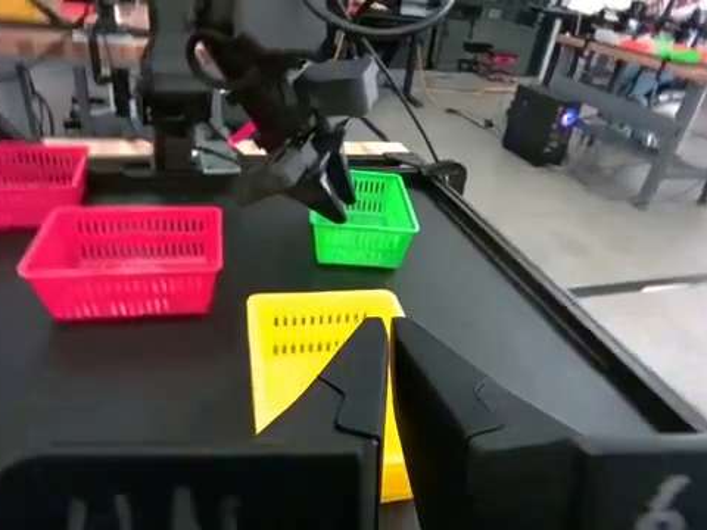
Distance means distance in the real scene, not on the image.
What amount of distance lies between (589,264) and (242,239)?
7.193 ft

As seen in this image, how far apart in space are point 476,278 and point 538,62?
495.7 centimetres

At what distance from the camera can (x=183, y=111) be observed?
0.60 m

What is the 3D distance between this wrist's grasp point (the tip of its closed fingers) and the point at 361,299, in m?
0.27

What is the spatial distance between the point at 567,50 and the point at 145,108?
3.77m

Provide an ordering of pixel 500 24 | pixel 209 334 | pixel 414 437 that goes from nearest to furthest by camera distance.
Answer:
pixel 414 437 < pixel 209 334 < pixel 500 24

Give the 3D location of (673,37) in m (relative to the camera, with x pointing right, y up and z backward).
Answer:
(1.984, 1.409, -2.962)

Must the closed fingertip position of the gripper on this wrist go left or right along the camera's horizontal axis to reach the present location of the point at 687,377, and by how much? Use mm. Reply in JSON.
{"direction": "right", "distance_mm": 1195}

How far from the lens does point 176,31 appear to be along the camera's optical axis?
20.93 inches

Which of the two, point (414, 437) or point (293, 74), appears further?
point (293, 74)

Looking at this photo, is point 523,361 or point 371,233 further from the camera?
point 371,233

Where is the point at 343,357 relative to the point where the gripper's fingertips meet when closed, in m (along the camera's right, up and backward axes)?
(-0.012, 0.002, 0.025)

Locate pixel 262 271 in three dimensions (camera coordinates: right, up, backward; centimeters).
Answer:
(-9.3, -0.7, -49.6)

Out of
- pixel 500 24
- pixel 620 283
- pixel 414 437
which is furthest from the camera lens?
pixel 500 24

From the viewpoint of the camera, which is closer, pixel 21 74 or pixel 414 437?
pixel 414 437

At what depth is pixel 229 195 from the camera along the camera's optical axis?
634mm

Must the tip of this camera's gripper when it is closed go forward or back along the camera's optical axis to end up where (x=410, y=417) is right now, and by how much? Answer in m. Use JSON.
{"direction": "back", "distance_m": 0.022}

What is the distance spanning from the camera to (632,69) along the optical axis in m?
3.36

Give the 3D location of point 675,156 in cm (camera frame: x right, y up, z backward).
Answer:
(207.4, 69.8, -308.8)

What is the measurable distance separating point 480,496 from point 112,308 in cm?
40.4

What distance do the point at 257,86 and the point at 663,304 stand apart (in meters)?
2.29

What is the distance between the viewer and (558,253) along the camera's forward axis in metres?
2.38

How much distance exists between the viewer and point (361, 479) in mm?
35

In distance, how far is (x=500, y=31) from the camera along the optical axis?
15.374 ft

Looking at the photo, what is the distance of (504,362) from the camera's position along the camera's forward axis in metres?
0.42

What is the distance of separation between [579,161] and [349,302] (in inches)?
144.45

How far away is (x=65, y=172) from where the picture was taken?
0.57m
